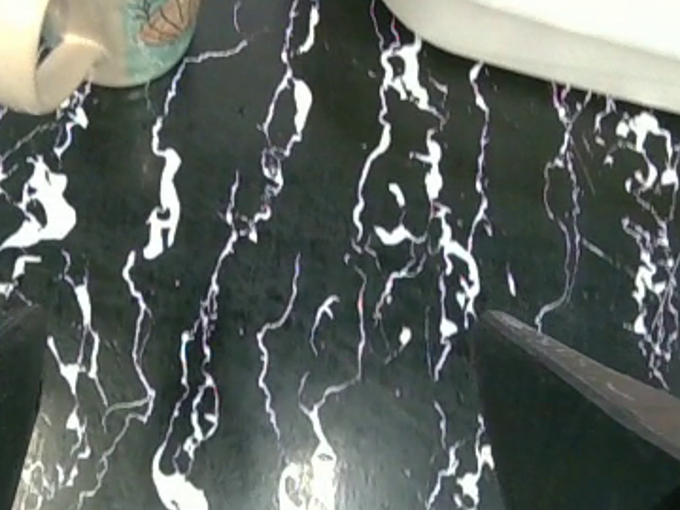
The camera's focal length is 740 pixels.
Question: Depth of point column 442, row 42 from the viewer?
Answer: 0.361 m.

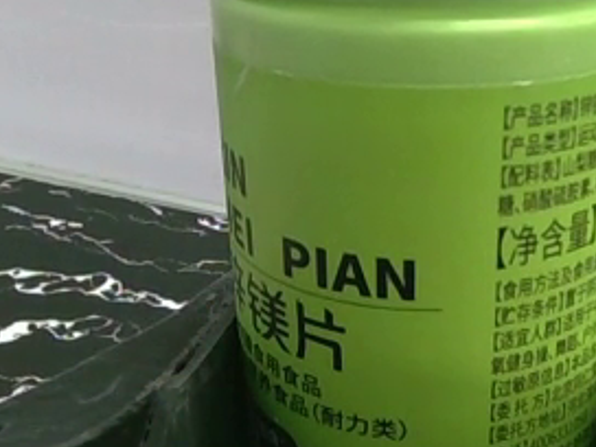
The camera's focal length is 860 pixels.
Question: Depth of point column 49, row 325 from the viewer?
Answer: 0.674 m.

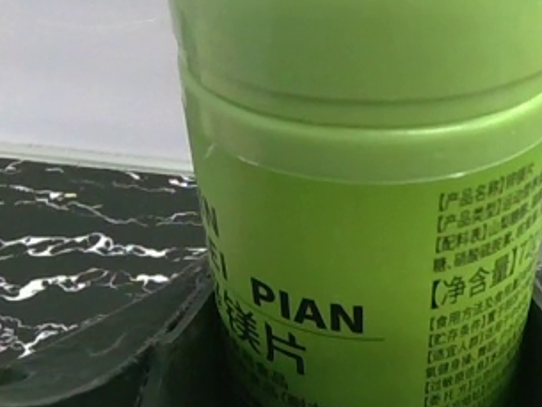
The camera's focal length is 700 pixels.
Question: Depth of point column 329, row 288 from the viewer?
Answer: 0.083 m.

